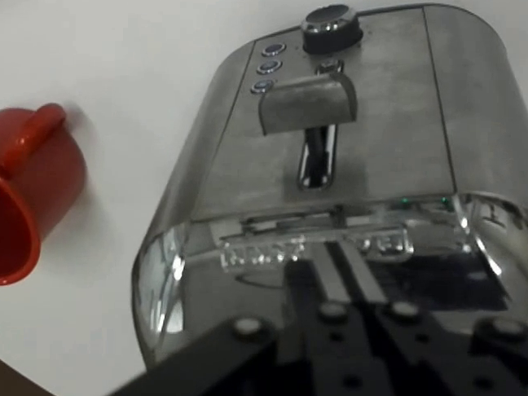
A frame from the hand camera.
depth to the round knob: 26.5cm
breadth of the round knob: 2.5cm
